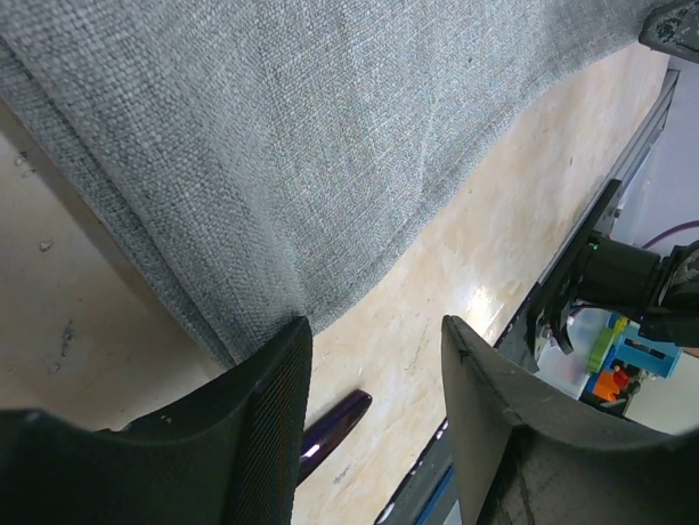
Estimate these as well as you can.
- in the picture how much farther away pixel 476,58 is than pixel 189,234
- approximately 0.074 m
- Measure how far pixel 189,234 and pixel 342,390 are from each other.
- approximately 0.114 m
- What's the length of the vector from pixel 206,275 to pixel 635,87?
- approximately 0.463 m
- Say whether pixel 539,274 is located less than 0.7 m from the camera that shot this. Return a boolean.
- true
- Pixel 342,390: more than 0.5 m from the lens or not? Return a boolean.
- false
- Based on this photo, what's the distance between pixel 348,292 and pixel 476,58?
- approximately 0.098 m
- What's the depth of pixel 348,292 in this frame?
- approximately 0.159 m
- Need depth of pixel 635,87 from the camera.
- approximately 0.432 m
